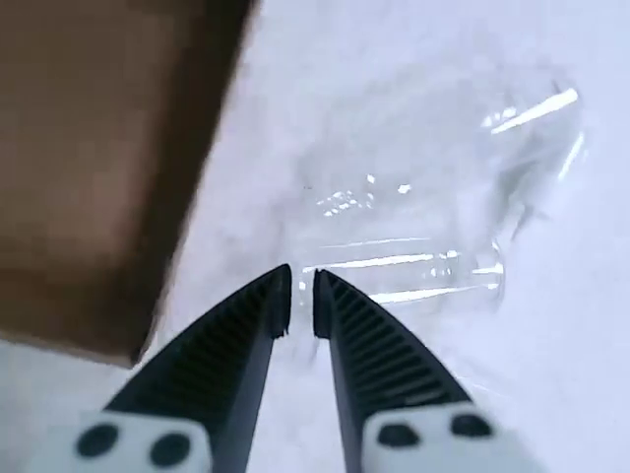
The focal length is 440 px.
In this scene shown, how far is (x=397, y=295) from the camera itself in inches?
8.48

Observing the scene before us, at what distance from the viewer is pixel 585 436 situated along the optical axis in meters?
0.232

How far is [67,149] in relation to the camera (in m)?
0.192

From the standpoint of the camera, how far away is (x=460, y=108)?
0.210 metres

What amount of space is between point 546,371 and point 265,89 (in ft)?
0.644

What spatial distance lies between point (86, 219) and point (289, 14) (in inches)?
5.03

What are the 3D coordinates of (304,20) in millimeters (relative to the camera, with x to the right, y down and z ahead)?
(-9, -97, 200)

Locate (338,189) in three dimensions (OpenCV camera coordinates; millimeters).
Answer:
(6, -22, 208)

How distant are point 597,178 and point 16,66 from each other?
0.887 feet

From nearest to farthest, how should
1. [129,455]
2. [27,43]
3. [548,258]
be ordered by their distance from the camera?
[129,455] < [27,43] < [548,258]

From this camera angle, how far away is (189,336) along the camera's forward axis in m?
0.105

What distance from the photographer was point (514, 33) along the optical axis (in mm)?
210

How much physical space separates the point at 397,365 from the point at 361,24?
164 mm

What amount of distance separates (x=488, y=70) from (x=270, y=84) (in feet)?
0.337

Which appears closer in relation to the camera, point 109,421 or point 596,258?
point 109,421

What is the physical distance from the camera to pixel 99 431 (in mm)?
73

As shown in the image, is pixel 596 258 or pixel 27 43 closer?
pixel 27 43

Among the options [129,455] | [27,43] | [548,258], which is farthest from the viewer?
[548,258]

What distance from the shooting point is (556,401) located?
22.9 centimetres

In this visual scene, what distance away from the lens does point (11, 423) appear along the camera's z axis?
0.200m

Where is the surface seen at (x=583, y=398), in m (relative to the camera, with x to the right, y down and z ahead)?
(0.133, 0.084, 0.230)

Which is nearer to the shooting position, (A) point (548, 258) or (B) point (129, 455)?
(B) point (129, 455)

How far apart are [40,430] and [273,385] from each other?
0.351 ft
